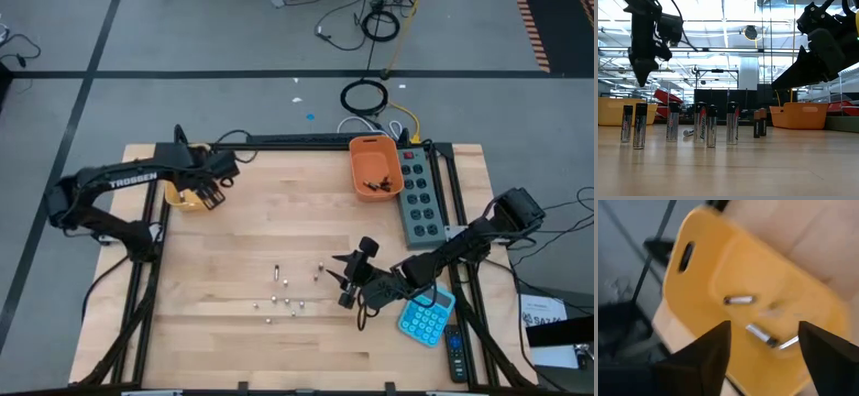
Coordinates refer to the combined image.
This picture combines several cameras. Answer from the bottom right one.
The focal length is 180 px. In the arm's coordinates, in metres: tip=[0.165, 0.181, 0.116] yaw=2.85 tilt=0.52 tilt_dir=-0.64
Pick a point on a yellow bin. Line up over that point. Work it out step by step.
Yellow bin: at (755, 303)
Spot straight below the gripper: (806, 299)
Offset right in the picture ≈ -0.073 m
Offset up in the picture ≈ -0.012 m
Picture right, in the arm's axes = (cos(yaw), sin(yaw)) = (cos(2.85), sin(2.85)) = (-0.958, 0.287)
Picture up, in the arm's axes = (-sin(yaw), cos(yaw)) = (-0.287, -0.958)
Move = offset right × picture right + offset up × picture up = -0.073 × (-0.958, 0.287) + (-0.012) × (-0.287, -0.958) = (0.073, -0.009) m
Target = tip + move = (0.165, 0.181) + (0.073, -0.009) = (0.238, 0.172) m
Distance to move = √(0.073² + (-0.009)²) = 0.074 m
Lined up before moving (within 0.02 m)? 0.074 ≥ 0.02, so no
